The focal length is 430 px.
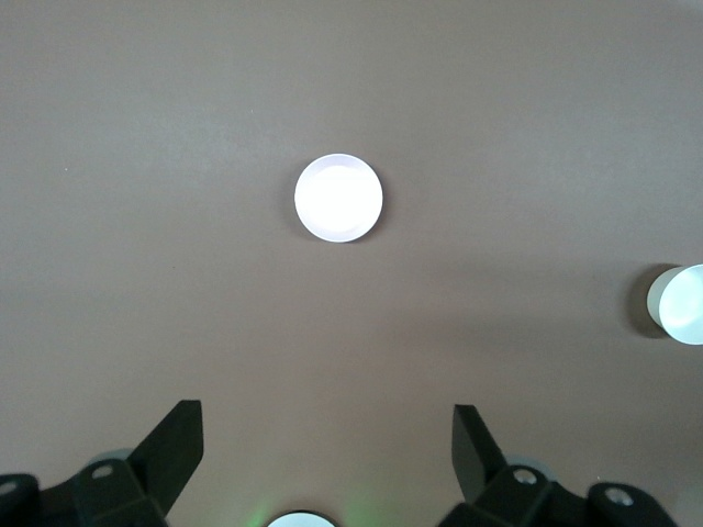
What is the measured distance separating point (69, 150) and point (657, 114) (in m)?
0.852

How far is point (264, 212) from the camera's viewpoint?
62.9cm

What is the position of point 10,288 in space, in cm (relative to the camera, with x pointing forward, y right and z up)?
(64.2, -52.4, -3.0)

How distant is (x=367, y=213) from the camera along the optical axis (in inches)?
24.19

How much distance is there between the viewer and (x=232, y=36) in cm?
59.0

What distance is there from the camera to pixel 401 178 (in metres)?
0.622

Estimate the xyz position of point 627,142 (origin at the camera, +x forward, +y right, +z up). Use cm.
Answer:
(61.4, 39.7, 18.4)

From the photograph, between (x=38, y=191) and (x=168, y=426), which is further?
(x=38, y=191)

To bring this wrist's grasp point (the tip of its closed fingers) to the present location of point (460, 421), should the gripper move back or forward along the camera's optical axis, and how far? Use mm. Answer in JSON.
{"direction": "back", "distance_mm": 26}

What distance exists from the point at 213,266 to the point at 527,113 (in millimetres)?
511

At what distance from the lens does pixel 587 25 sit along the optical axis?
590 mm

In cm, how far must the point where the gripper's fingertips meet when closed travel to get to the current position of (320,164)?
48.1

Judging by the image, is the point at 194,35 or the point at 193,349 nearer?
the point at 194,35

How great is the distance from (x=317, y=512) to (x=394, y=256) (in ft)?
1.458

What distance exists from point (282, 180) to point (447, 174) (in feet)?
0.790

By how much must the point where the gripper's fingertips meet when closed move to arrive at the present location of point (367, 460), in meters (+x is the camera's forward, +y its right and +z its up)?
(0.524, 0.031, -0.250)

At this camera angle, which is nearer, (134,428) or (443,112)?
(443,112)

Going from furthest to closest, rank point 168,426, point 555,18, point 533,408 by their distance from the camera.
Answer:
point 533,408 → point 555,18 → point 168,426

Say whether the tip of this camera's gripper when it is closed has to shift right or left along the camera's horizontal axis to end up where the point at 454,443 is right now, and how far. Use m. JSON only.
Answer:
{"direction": "right", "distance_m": 0.045}

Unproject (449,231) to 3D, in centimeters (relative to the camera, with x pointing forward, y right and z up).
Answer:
(63.3, 14.1, 5.5)

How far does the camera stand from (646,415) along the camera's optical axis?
2.219 ft

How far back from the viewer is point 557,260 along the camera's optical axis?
0.641m

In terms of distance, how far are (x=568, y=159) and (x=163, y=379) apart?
69.9 centimetres

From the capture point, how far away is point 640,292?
0.648 metres

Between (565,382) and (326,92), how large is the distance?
22.54 inches

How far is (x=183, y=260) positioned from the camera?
2.093 ft

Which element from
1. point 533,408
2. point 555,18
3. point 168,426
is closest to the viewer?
point 168,426
